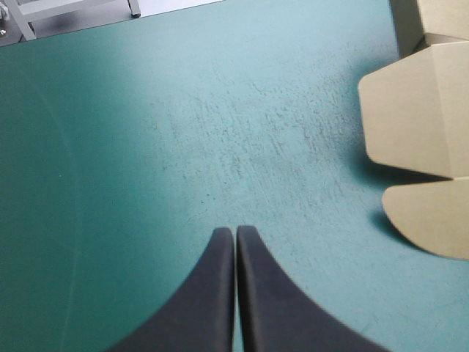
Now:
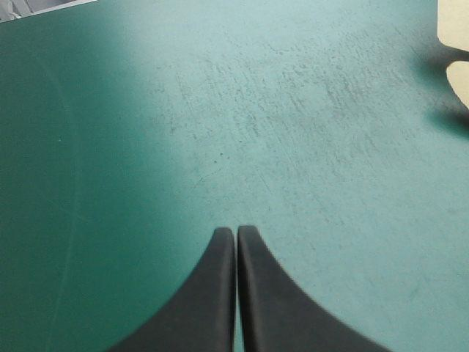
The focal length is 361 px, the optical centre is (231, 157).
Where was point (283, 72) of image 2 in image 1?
[266, 114]
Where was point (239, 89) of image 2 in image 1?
[226, 130]
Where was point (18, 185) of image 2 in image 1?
[23, 220]
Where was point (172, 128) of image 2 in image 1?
[164, 167]
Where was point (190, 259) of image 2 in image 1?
hidden
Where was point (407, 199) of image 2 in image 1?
[365, 244]
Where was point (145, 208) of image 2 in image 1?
[139, 246]
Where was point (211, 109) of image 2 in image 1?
[199, 149]
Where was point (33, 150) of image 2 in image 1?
[36, 185]
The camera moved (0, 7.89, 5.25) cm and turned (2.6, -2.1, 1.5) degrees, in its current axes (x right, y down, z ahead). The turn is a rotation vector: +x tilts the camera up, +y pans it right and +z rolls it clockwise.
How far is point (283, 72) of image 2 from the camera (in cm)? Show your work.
Same point in image 1: (266, 114)
Lens distortion: small
With the camera's turn undone = (266, 114) rotated by (-2.6, 2.1, -1.5) degrees = (278, 129)
Parallax in y = 129 − 72 = 57 px
Pixels from centre = 129 − 157 = -28 px
Depth = (focal length × move down − pixels from centre × move ahead) / parallax = (361 × 7.89 − (-28) × 5.25) / 57 = (2848.29 − (-147)) / 57 = 2995.29 / 57 = 52.5 cm
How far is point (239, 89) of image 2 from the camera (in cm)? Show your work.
Same point in image 1: (226, 130)
Lens distortion: small
With the camera's turn undone = (226, 130) rotated by (-2.6, 2.1, -1.5) degrees = (239, 146)
Parallax in y = 146 − 89 = 57 px
Pixels from centre = 146 − 157 = -11 px
Depth = (focal length × move down − pixels from centre × move ahead) / parallax = (361 × 7.89 − (-11) × 5.25) / 57 = (2848.29 − (-57.75)) / 57 = 2906.04 / 57 = 51.0 cm
